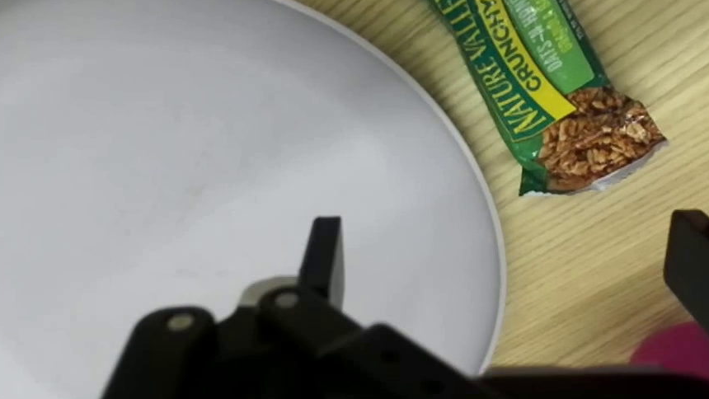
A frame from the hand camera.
### The spot at pixel column 109, row 333 closer than the bar at column 503, row 37? Reply YES or NO.
NO

### Now find how far the plate at column 147, row 151 is from the bar at column 503, row 37.
approx 5.7 inches

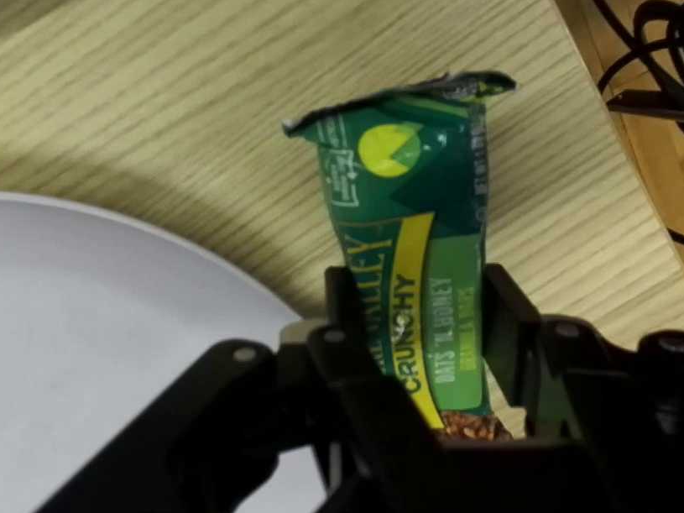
### The green granola bar at column 404, row 171 closer than the spot at pixel column 611, row 164? Reply YES or NO.
YES

### Now find how far the green granola bar at column 404, row 171 is from the spot at pixel column 76, row 105.
approx 4.0 inches

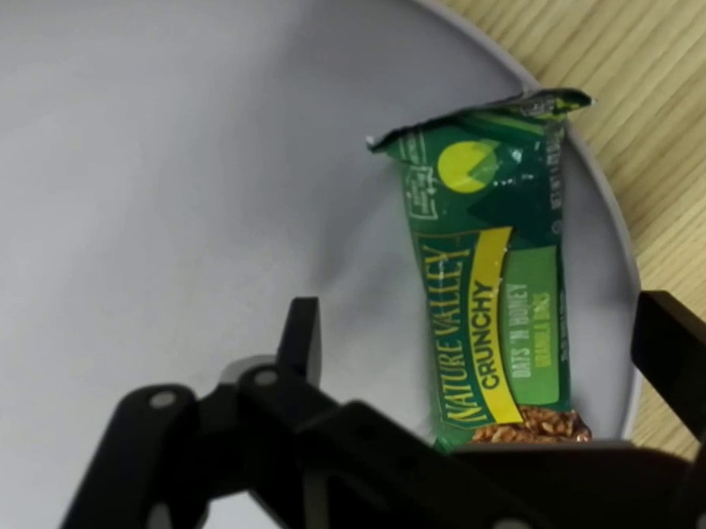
### The grey plate at column 92, row 211 closer than the spot at pixel column 37, row 480? Reply YES or NO.
YES

### Now find how far the grey plate at column 92, row 211 is from the spot at pixel column 18, row 495.
approx 4.4 inches

